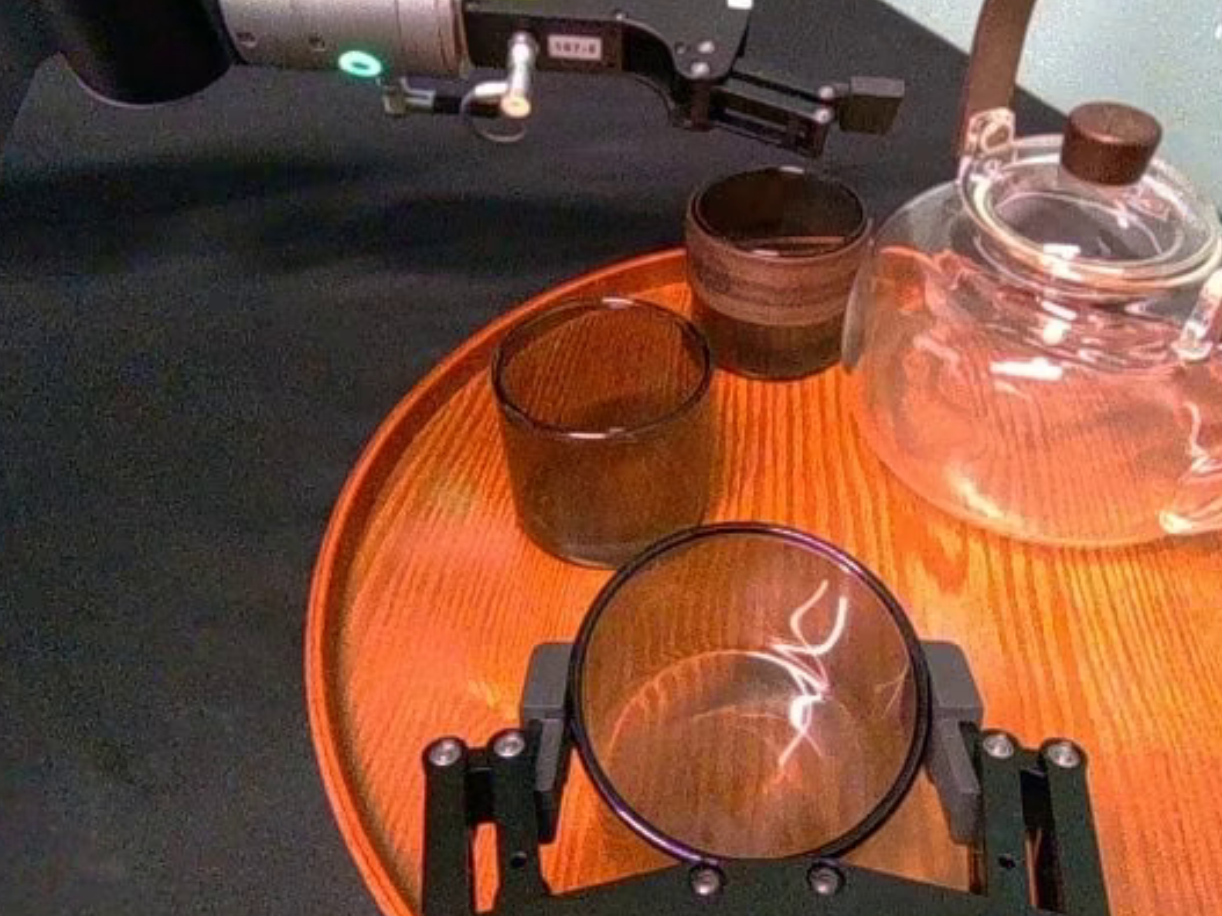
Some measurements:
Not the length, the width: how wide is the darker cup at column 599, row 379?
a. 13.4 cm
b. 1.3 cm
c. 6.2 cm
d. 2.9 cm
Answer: c. 6.2 cm
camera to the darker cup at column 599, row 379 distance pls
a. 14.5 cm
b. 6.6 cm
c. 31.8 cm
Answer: c. 31.8 cm
